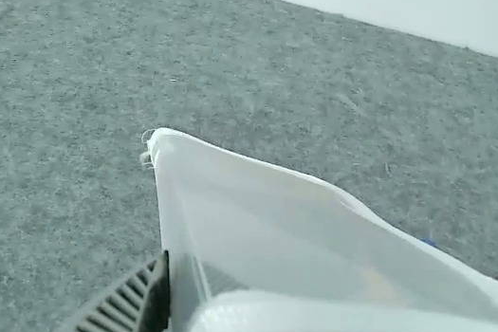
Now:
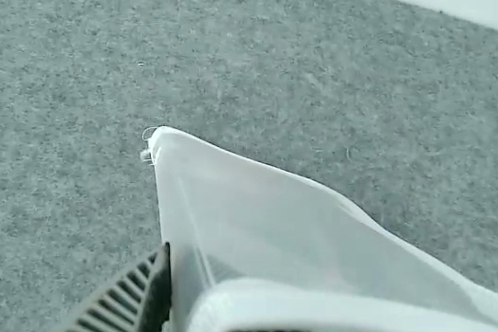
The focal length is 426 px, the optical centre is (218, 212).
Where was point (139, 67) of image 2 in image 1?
[172, 83]
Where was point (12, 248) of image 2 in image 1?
[28, 246]
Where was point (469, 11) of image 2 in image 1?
[495, 47]
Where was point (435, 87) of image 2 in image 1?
[471, 112]
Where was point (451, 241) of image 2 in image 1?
out of view
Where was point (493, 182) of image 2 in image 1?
out of view
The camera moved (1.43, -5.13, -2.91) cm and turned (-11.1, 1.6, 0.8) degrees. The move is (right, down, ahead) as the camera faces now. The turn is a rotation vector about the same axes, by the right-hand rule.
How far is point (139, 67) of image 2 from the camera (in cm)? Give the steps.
Same point in image 1: (172, 83)
Lens distortion: small
Corrected for the turn = (172, 83) rotated by (11.1, -1.6, -0.8) degrees = (153, -14)
Disparity in y = -14 - 67 = -81 px
Pixels from centre = -14 - 212 = -226 px
Depth = (focal length · move down - pixels from centre · move ahead) / disparity = (426 · (-5.13) - (-226) · (-2.91)) / (-81) = (-2185.38 - 657.66) / (-81) = -2843.04 / (-81) = 35.1 cm
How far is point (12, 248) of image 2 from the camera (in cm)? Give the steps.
Same point in image 1: (28, 246)
Lens distortion: small
Corrected for the turn = (28, 246) rotated by (11.1, -1.6, -0.8) degrees = (13, 166)
Disparity in y = 166 - 248 = -82 px
Pixels from centre = 166 - 212 = -46 px
Depth = (focal length · move down - pixels from centre · move ahead) / disparity = (426 · (-5.13) - (-46) · (-2.91)) / (-82) = (-2185.38 - 133.86) / (-82) = -2319.24 / (-82) = 28.3 cm
